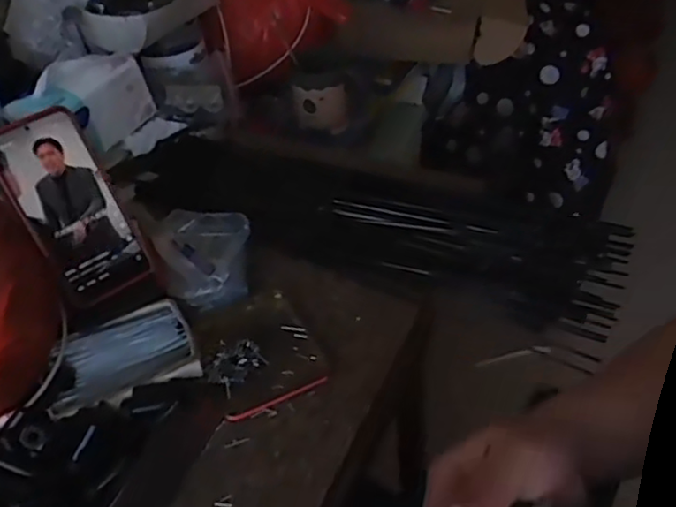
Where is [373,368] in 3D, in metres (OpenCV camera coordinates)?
(0.032, 0.104, 0.599)

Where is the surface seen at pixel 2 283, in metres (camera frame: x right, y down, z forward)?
(-0.254, 0.023, 0.502)

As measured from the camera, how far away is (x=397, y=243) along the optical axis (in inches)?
27.22

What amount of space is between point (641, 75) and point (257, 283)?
1.01 meters

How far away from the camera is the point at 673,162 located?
4.615 feet

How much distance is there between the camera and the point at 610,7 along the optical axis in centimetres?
133.7

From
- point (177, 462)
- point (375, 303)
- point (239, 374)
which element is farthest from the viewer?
point (375, 303)

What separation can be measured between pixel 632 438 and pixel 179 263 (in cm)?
44.2

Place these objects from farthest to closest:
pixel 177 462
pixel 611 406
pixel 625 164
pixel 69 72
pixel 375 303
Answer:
1. pixel 625 164
2. pixel 69 72
3. pixel 375 303
4. pixel 177 462
5. pixel 611 406

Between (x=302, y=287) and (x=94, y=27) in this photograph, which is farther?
(x=94, y=27)

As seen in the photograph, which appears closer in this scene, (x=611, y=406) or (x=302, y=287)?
(x=611, y=406)

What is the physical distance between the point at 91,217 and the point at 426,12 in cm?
71.7

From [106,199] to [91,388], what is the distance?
0.541 feet

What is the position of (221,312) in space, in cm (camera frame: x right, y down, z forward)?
(-11.3, 5.7, 64.1)

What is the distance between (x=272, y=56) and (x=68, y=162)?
0.52m

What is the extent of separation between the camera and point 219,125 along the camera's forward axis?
89.0 cm

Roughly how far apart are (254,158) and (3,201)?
0.32 meters

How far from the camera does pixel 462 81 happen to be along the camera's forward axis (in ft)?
4.46

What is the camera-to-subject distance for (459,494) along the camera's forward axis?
29.2 centimetres

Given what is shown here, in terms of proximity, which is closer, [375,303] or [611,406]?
[611,406]

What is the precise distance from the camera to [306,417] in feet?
1.84

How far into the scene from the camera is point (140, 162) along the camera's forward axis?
0.81 metres

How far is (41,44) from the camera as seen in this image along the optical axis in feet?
2.71
